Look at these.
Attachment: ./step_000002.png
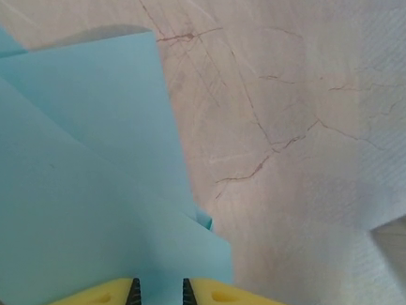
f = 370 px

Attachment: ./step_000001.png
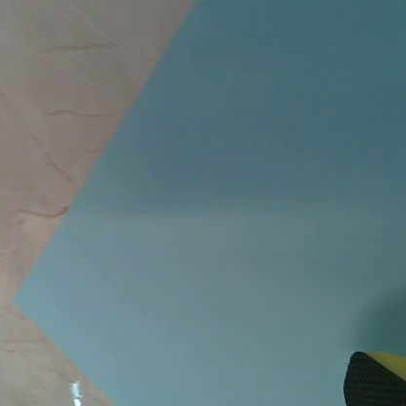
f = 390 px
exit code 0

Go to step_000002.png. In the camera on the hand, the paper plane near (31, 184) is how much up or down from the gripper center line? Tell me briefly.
I'd say 0.035 m up.
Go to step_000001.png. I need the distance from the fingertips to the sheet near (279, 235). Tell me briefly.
Estimated at 0.045 m.
